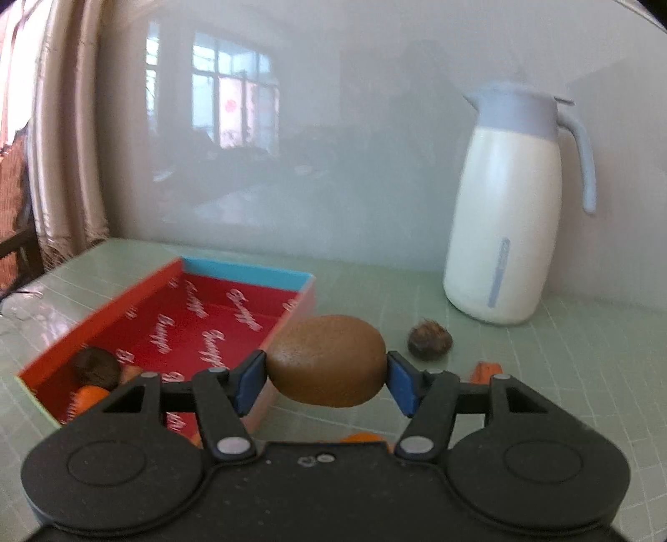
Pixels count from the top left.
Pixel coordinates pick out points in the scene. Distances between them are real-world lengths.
Q1. What's the straight distance from the spot at pixel x=465, y=356 over to the spot at pixel x=435, y=402?
A1. About 9.1 inches

Q2. What's the straight distance from the spot at pixel x=328, y=218 over to the spot at pixel x=170, y=194?
A2. About 13.1 inches

Q3. What's the straight distance from the spot at pixel x=265, y=402 over to the spot at pixel x=359, y=48?
A3. About 17.7 inches

Q4. Tell me the distance from the camera to the spot at pixel x=435, y=402.
A4. About 2.9 inches

